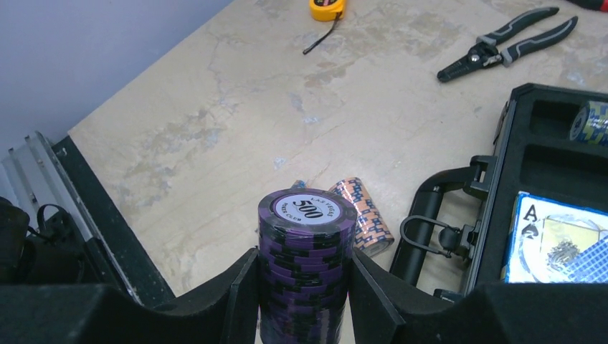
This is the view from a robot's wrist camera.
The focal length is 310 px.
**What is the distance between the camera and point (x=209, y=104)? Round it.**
45 centimetres

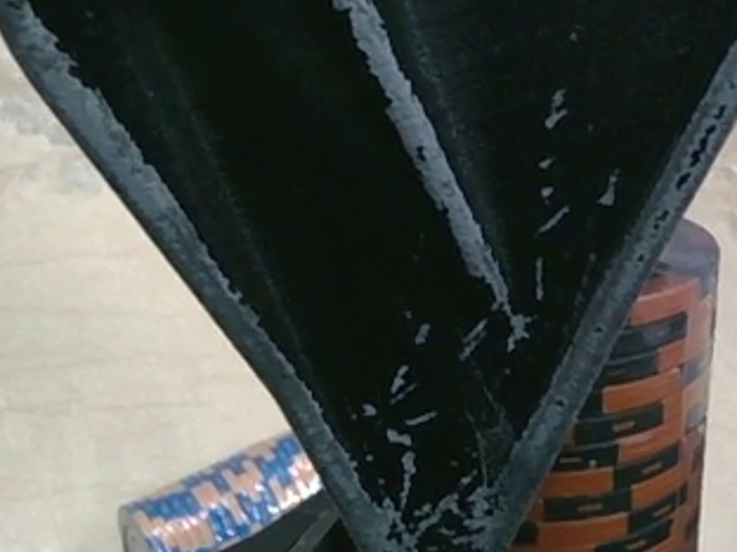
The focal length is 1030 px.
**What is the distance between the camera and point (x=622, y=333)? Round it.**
10 centimetres

